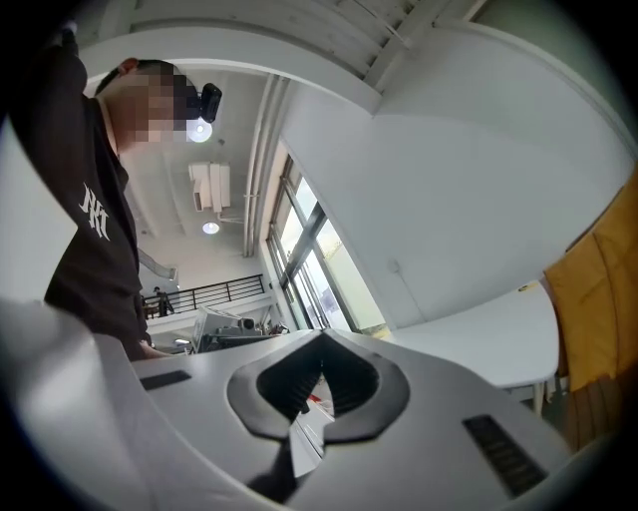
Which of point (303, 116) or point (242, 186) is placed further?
point (242, 186)

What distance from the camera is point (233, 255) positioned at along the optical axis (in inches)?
212.12

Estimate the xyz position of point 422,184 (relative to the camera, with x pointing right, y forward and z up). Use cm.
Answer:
(72.9, 91.2, 51.0)

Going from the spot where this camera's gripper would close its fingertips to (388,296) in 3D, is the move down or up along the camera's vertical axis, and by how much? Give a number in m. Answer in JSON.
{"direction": "down", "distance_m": 0.340}

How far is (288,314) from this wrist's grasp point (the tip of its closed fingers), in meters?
4.560

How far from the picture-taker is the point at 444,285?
0.889 metres

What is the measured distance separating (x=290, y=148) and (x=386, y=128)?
6.399 feet

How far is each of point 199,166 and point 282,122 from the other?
7.372 feet

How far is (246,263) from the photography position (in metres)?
5.484

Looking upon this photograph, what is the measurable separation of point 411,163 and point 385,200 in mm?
364

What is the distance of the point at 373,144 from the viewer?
3.759 ft

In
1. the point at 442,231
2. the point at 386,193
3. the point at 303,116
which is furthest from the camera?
the point at 303,116

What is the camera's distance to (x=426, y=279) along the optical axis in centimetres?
100.1

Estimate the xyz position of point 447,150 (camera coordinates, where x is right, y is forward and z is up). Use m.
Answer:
(0.835, 0.702, 0.694)

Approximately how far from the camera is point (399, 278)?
3.919ft

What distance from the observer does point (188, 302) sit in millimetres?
3901

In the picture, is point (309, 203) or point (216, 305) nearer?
point (309, 203)

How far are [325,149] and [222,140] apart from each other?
10.012ft

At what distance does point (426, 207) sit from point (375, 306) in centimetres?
140.2

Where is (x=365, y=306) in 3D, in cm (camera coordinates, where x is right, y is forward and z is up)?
(62.0, 201.6, -74.0)

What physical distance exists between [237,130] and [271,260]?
388.0 centimetres

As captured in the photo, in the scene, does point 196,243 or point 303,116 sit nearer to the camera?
point 303,116

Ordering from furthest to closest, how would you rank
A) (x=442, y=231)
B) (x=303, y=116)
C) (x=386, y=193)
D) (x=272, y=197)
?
(x=272, y=197) → (x=303, y=116) → (x=386, y=193) → (x=442, y=231)

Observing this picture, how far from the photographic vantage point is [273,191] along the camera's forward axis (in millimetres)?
3736

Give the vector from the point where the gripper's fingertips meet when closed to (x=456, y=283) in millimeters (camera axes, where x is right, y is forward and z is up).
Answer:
(928, 711, -148)

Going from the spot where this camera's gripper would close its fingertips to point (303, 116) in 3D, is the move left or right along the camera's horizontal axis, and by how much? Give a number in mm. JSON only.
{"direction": "left", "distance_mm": 282}

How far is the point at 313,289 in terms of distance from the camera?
305.4 centimetres
